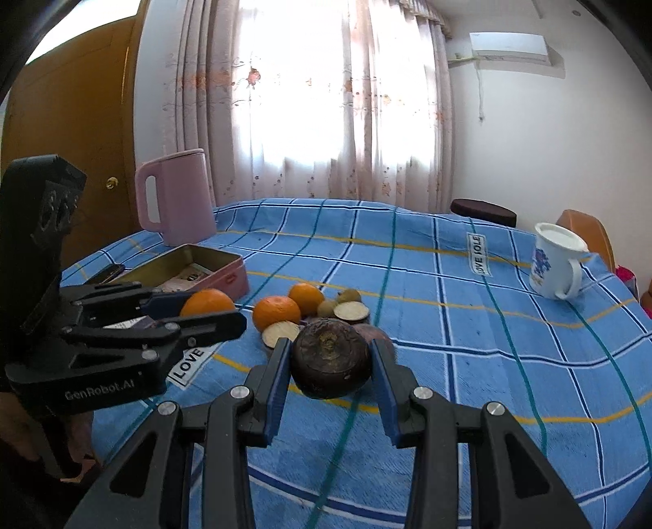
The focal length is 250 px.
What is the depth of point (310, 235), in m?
0.480
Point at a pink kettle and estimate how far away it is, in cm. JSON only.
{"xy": [175, 200], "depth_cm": 45.4}
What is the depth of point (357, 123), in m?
1.308
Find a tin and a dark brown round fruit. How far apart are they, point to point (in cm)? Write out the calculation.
Tin: at (220, 280), depth ≈ 26.8 cm
Dark brown round fruit: at (331, 358), depth ≈ 10.5 cm
Difference in the image plane ≈ 13.0 cm
Depth difference = 26.8 − 10.5 = 16.3 cm
Total distance = √(difference in the image plane² + depth difference²) = √(13.0² + 16.3²) = 20.8 cm
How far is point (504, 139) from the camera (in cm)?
161.6
